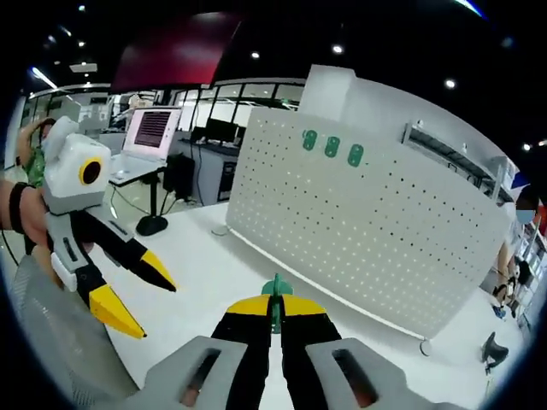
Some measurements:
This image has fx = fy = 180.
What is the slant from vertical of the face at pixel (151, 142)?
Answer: Around 13°
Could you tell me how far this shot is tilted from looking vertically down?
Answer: Around 70°
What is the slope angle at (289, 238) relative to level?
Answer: Around 90°
